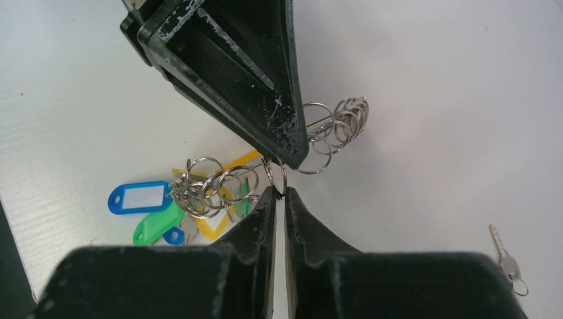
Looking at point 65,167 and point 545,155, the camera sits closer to point 65,167.
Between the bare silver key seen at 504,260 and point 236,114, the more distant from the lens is the bare silver key seen at 504,260.
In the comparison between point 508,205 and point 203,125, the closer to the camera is point 203,125.
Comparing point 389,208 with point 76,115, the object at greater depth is point 389,208.
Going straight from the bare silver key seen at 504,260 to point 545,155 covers 149 mm.
